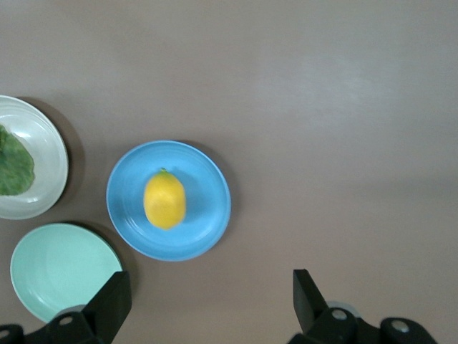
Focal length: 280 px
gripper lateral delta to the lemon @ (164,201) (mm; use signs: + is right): -80
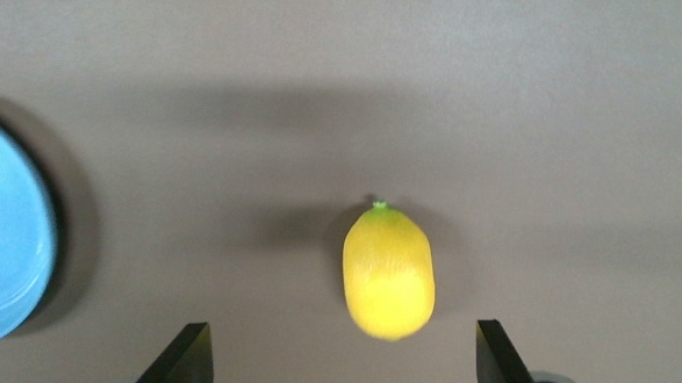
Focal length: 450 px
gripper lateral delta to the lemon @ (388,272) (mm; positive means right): 20
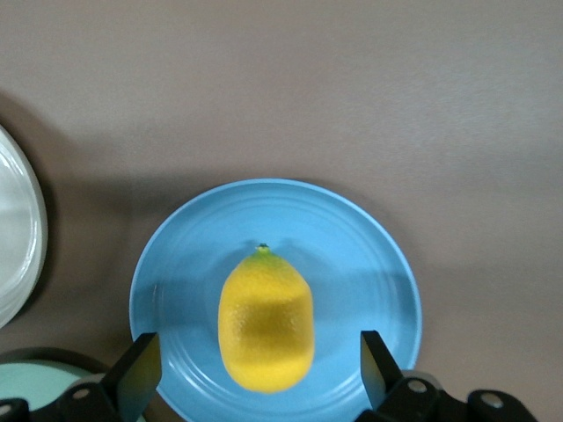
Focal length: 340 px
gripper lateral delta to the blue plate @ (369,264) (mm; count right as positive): 68
